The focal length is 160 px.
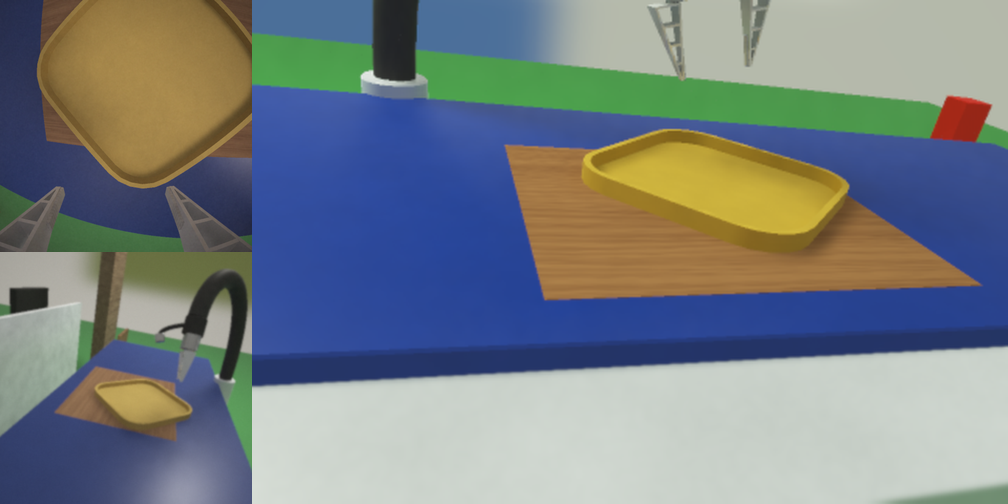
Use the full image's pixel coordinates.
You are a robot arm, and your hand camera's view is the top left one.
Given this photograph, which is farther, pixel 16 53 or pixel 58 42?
pixel 16 53

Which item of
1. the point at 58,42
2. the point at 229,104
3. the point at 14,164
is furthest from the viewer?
the point at 14,164

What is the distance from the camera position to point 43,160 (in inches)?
10.56

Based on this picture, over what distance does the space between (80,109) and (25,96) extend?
119mm

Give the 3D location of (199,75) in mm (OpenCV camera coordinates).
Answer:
(90, -61, 175)

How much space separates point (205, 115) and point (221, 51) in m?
0.085

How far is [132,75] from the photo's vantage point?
0.632 feet

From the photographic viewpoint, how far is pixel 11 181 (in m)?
0.321

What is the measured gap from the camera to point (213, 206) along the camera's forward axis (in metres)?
0.220

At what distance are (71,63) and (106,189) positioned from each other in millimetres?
206

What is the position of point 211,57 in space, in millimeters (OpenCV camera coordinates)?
(106, -84, 165)

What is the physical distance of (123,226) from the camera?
0.271 meters

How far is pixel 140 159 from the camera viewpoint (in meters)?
0.220

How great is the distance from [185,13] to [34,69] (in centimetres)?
24.0

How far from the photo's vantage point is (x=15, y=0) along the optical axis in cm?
19.3

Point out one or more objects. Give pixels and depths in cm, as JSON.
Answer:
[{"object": "tray", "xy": [152, 83], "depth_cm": 19.0}]

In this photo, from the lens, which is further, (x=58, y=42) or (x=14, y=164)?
(x=14, y=164)

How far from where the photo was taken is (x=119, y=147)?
22.2 cm
